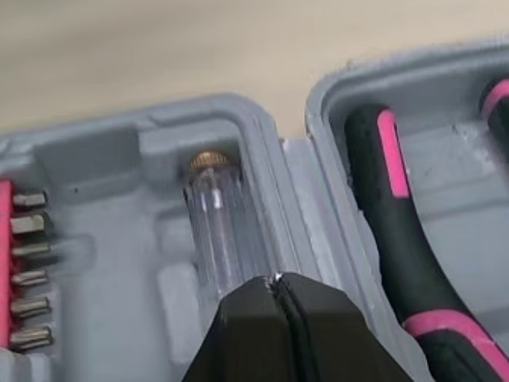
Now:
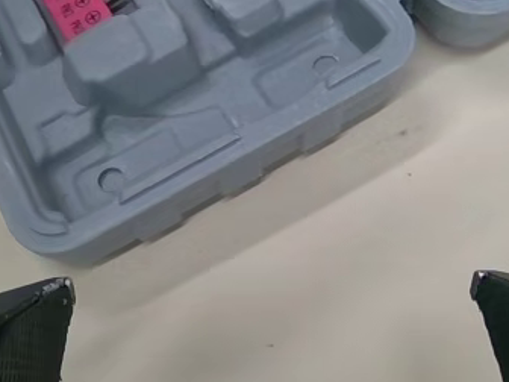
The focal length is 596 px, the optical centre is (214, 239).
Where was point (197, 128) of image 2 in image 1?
out of view
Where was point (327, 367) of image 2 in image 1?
out of view
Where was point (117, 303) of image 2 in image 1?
out of view
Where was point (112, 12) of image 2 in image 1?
out of view
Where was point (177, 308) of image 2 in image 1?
out of view
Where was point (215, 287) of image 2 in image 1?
out of view
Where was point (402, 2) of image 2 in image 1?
out of view
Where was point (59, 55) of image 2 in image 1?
out of view
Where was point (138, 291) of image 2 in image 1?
out of view
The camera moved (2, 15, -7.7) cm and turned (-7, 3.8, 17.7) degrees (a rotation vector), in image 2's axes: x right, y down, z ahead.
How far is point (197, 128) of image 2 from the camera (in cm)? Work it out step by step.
In image 1: out of view, so can't triangulate
Depth ≈ 17.0 cm
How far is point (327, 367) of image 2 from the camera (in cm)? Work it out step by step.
In image 1: out of view, so can't triangulate
Depth ≈ 14.8 cm
